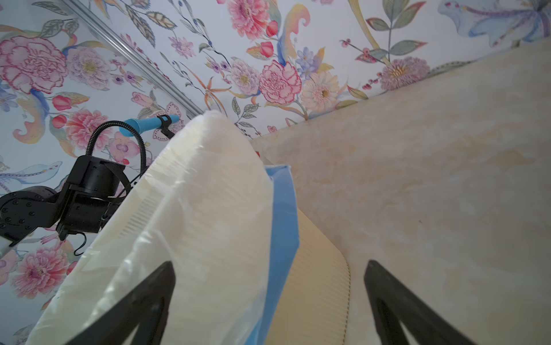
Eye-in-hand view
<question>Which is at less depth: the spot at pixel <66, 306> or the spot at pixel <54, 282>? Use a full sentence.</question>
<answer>Of the spot at pixel <66, 306> and the spot at pixel <54, 282>, the lower depth value goes to the spot at pixel <66, 306>.</answer>
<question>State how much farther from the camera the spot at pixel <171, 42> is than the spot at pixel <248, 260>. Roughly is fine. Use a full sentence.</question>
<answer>The front-to-back separation from the spot at pixel <248, 260> back to the spot at pixel <171, 42> is 503 millimetres.</answer>
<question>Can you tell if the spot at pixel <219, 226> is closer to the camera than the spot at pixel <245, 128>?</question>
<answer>yes</answer>
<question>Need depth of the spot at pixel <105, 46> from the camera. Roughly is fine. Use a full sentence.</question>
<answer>The distance from the camera to the spot at pixel <105, 46> is 710 millimetres.</answer>
